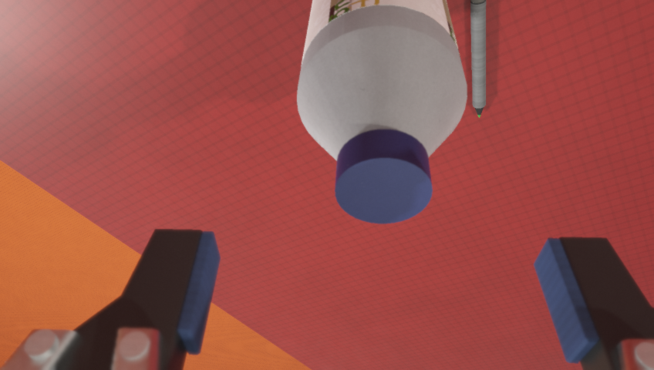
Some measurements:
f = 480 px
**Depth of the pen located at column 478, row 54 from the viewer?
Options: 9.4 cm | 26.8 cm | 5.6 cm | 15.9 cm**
26.8 cm

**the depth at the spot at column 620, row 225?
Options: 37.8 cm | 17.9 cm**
37.8 cm

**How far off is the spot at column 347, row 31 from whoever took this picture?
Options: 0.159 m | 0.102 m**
0.159 m

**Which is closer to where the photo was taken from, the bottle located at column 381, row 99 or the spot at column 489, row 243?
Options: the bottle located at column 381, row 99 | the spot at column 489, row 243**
the bottle located at column 381, row 99

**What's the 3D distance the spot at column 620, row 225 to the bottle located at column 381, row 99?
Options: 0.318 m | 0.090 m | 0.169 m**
0.318 m

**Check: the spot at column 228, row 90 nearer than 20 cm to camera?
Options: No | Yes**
No

